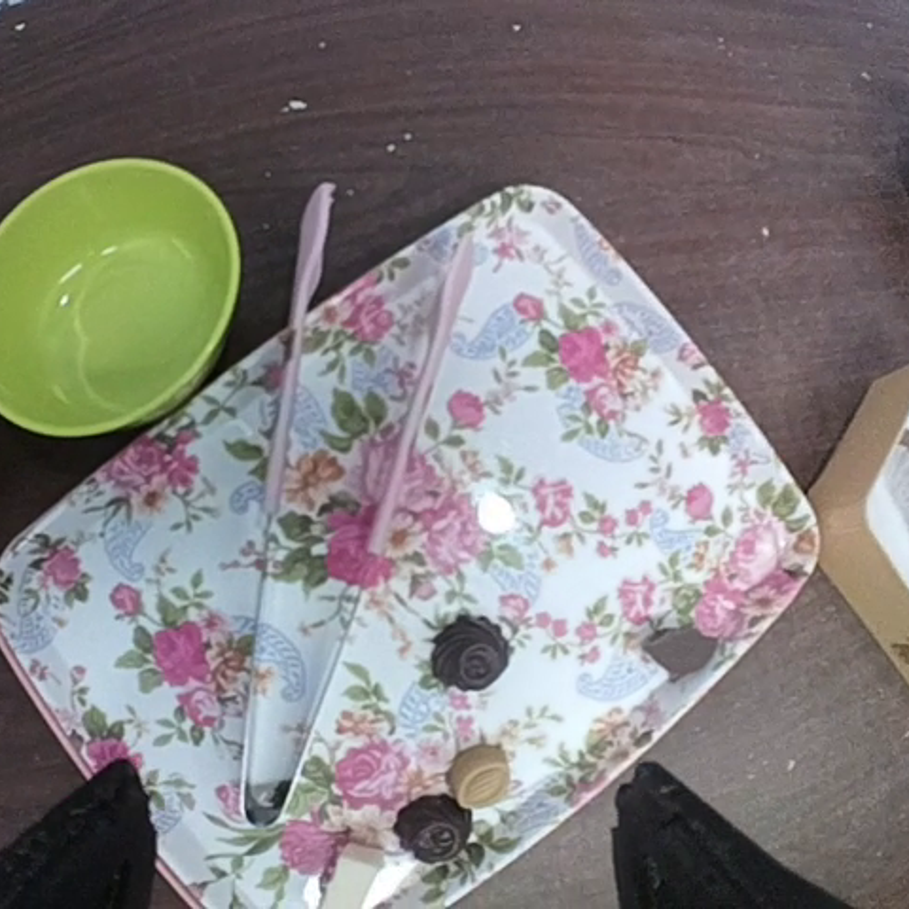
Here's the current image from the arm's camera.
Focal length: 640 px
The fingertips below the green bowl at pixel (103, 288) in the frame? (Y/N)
Y
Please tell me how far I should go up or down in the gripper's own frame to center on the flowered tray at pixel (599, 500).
Down: 0.9 inches
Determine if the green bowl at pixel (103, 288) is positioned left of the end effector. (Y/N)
Y
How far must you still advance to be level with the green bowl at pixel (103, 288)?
Roughly 7.8 inches
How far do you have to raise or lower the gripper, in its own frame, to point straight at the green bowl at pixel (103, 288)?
Up: 2.2 inches
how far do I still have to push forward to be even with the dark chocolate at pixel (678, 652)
Roughly 4.5 inches
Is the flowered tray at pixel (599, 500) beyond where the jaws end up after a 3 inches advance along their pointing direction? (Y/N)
Y
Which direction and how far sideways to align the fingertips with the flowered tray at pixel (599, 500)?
Right: 3.4 inches
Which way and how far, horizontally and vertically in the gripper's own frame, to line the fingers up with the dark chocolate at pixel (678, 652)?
Right: 4.6 inches and down: 2.7 inches
